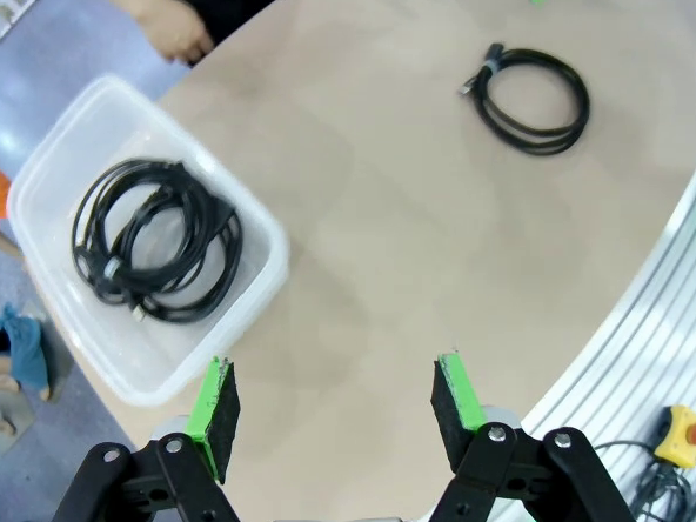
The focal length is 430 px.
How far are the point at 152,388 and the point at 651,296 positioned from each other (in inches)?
26.93

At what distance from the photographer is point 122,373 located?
13.69 inches

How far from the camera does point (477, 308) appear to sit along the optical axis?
42.8cm

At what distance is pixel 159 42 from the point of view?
0.579 meters

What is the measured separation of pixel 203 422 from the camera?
0.345 feet

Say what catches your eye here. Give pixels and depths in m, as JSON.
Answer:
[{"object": "bin", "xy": [44, 168], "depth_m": 0.414}, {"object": "loose coil", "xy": [534, 98], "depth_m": 0.466}]

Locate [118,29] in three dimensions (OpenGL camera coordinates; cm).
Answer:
(-117.9, 120.1, -175.2)

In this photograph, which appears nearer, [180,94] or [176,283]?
[176,283]

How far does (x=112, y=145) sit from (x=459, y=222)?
435 millimetres

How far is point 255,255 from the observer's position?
1.495 feet

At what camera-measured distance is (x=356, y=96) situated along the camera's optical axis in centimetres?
48.9

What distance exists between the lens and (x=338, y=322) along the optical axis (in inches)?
17.34

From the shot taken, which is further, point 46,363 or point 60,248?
point 46,363

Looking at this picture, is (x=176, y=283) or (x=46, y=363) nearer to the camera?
(x=176, y=283)

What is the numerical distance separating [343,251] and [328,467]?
231 mm

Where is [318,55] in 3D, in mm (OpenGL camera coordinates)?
(-37, 265, -507)

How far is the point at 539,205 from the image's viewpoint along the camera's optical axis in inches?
17.37

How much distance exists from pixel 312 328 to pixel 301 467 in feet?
0.494
